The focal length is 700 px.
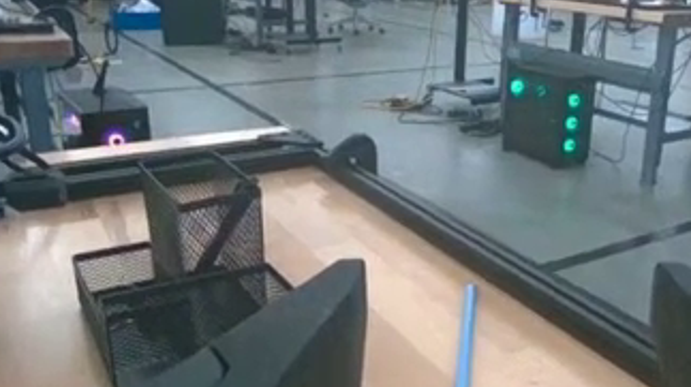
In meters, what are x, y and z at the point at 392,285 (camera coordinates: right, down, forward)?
(0.039, 0.072, 0.544)

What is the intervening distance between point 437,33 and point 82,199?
4541mm

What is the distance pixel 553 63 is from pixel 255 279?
10.519 ft

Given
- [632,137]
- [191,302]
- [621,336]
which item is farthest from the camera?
[632,137]

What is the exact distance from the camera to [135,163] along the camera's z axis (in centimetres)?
80.5

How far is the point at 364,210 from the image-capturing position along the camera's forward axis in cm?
69.9

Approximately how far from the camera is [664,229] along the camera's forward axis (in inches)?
106.60

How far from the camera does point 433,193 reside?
3.160 m

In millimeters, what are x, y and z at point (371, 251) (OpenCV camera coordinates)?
(25, 50, 605)

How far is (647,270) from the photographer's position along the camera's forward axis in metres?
2.363

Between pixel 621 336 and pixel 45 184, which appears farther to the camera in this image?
pixel 45 184

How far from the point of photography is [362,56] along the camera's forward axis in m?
5.246

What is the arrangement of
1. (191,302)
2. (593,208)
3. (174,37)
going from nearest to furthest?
(191,302)
(593,208)
(174,37)

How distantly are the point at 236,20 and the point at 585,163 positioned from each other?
2975 mm

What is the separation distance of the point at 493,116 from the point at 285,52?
1.909 metres

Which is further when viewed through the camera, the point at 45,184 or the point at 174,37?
the point at 174,37

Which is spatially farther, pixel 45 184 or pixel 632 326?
pixel 45 184

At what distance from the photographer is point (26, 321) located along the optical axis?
0.512m

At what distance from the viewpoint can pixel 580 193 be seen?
3.121 metres

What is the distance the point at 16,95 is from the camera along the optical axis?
1.943m

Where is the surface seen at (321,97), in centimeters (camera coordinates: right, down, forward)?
(-13.1, -62.0, 452.8)

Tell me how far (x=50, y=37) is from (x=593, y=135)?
2.828m

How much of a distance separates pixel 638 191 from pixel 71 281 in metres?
3.028
